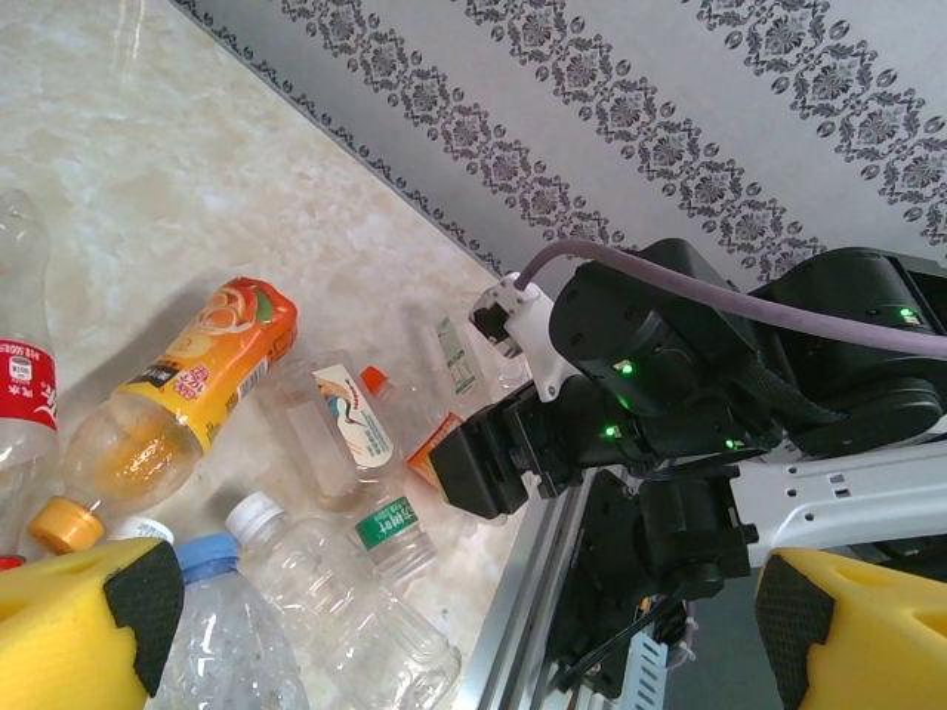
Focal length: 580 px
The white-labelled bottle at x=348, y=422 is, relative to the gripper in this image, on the left.
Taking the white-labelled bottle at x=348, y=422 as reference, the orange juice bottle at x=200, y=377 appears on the left side in the photo.
